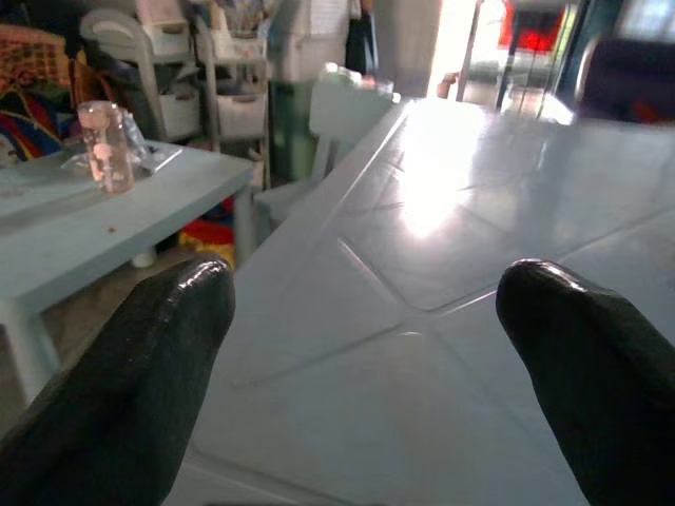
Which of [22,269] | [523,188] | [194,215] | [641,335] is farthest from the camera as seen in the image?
[194,215]

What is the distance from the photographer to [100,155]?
89.1 cm

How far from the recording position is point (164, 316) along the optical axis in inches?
2.69

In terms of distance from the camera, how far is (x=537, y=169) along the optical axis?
0.458 m

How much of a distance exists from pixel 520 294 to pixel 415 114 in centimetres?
60.8

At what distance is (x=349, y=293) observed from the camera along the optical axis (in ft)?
0.725

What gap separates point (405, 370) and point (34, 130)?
1366 mm

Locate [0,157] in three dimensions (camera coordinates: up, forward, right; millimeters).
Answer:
(239, 1096, -873)

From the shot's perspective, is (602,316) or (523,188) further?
(523,188)

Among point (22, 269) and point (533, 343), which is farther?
point (22, 269)

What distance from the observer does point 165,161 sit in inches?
43.12

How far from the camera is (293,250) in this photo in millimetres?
257

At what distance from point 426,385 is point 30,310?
659 millimetres

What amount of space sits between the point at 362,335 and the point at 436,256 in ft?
0.308

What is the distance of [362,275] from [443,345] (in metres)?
0.064

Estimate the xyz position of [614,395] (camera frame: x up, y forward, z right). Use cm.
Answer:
(-2.3, 6.6, 4.3)

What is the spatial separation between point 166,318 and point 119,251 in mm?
789

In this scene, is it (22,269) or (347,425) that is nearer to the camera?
(347,425)

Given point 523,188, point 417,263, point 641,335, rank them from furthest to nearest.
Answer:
point 523,188, point 417,263, point 641,335

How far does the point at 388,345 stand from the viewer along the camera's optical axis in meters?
0.188

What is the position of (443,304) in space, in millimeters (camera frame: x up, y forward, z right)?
(-27, 218, 52)

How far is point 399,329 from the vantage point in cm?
19.8

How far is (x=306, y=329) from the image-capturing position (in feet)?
0.632
